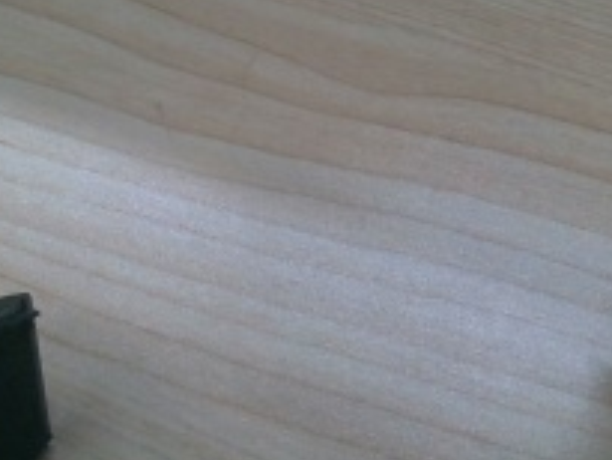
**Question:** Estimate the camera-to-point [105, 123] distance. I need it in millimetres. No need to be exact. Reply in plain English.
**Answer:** 124 mm from the camera.

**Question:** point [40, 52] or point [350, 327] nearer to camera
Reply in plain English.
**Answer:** Point [350, 327] is nearer the lens.

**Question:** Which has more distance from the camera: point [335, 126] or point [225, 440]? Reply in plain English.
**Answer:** Point [335, 126] is deeper.

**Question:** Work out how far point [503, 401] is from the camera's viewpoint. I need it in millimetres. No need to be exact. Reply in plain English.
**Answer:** Somewhere near 98 mm.

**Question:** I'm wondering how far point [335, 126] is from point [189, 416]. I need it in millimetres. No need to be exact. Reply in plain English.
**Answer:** That's roughly 60 mm.

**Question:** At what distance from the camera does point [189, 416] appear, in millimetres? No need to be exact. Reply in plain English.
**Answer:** Its depth is about 96 mm.

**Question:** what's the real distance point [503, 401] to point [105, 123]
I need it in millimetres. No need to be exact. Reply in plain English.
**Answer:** It's about 86 mm.

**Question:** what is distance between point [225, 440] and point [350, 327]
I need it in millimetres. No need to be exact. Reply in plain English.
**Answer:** ~26 mm

